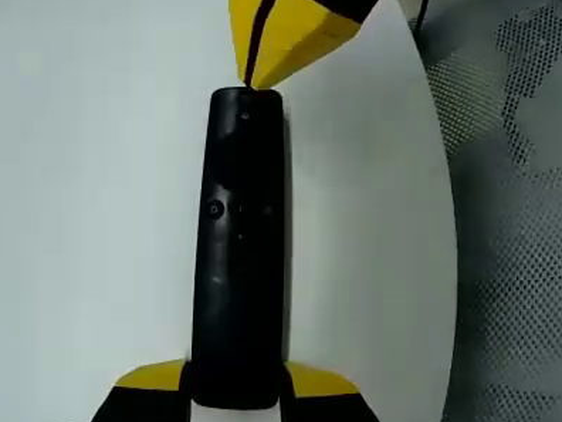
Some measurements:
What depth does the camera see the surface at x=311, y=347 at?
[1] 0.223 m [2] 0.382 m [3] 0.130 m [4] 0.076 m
3
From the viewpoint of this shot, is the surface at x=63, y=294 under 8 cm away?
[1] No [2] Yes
1
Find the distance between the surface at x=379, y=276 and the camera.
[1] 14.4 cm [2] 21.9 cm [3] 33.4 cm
1
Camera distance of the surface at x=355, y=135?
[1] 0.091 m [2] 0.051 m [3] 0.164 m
3
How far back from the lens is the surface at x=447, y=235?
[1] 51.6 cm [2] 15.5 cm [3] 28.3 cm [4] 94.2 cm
2
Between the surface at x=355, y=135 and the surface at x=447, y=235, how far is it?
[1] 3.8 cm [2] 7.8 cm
2
